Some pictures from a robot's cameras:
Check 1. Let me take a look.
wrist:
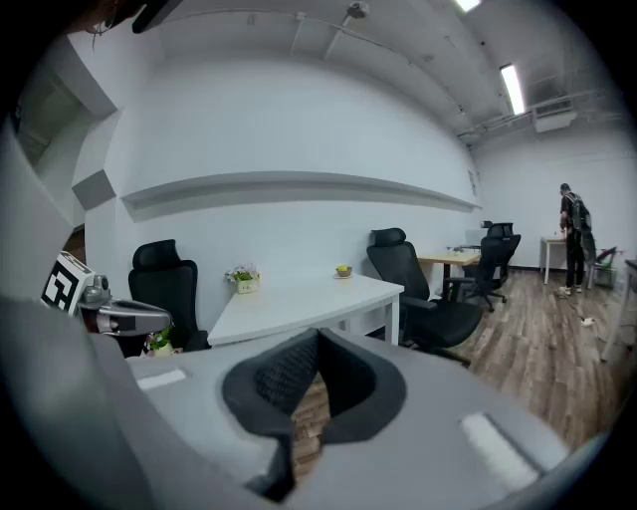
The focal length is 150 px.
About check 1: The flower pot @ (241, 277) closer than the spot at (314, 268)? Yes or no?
Yes.
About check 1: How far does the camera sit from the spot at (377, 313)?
130.9 centimetres.
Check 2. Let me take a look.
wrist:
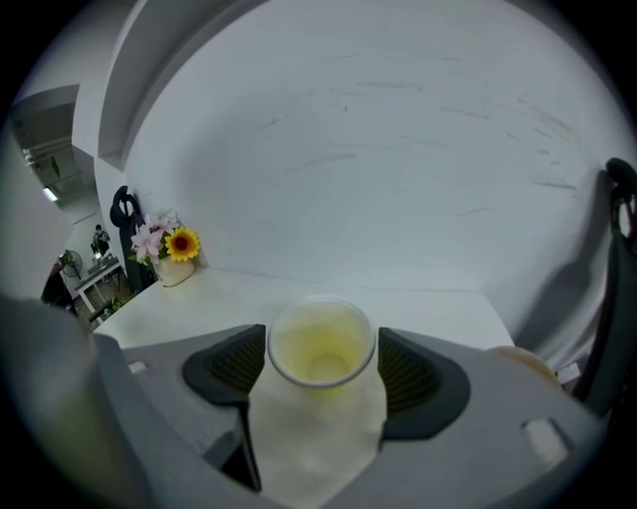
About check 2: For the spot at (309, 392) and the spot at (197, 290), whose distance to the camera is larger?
The spot at (197, 290).
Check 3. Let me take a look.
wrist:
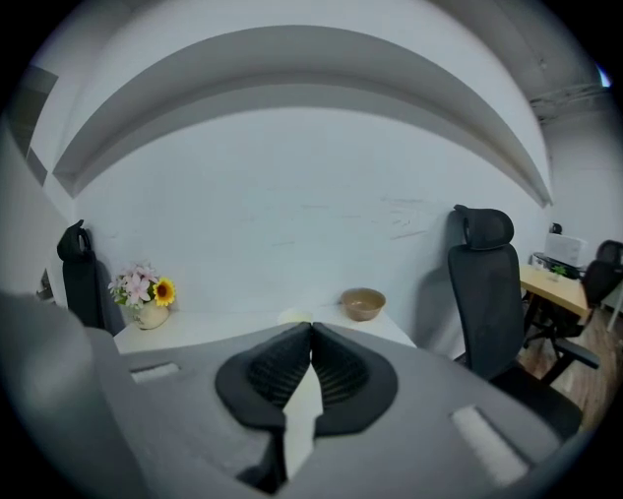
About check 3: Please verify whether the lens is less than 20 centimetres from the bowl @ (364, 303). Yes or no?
No.
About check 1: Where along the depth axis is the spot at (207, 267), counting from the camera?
86.2 centimetres.
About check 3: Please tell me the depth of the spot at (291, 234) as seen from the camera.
37.4 centimetres.
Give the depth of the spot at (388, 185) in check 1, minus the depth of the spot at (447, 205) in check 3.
91.1 centimetres.
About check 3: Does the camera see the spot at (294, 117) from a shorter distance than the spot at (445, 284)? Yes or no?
Yes.
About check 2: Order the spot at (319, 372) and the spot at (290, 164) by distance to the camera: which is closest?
The spot at (319, 372).
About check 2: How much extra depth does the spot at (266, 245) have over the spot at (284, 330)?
16.0 centimetres.
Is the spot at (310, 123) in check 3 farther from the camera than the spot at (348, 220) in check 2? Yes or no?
Yes.
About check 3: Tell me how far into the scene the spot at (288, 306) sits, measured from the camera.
41.3 centimetres.
